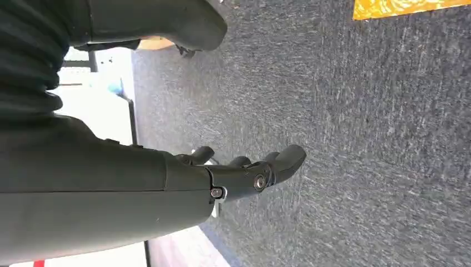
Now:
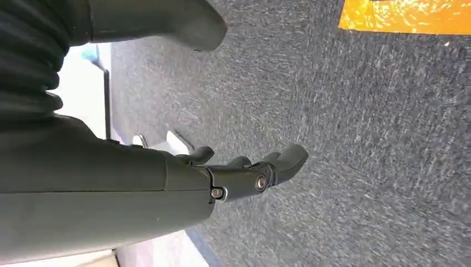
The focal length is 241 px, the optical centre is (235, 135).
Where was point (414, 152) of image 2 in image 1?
[460, 137]
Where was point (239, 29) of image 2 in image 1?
[251, 39]
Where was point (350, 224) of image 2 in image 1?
[396, 226]
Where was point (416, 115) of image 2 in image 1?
[456, 96]
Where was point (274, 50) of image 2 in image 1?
[288, 54]
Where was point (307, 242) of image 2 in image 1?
[349, 251]
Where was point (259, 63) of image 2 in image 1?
[275, 69]
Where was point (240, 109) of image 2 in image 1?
[261, 118]
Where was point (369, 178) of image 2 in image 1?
[411, 172]
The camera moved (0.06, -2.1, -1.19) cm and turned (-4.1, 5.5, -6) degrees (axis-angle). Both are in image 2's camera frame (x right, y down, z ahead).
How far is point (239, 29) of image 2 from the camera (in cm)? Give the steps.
Match in image 1: (251, 39)
Lens distortion: small
Corrected for the turn = (251, 39) rotated by (4.1, -5.5, 6) degrees = (239, 20)
Parallax in y = 20 - 29 = -9 px, too small to triangulate
Depth ≈ 73.7 cm
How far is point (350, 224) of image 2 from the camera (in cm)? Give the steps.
Match in image 1: (396, 226)
Lens distortion: small
Corrected for the turn = (396, 226) rotated by (4.1, -5.5, 6) degrees = (353, 216)
Parallax in y = 216 - 224 = -8 px, too small to triangulate
Depth ≈ 54.2 cm
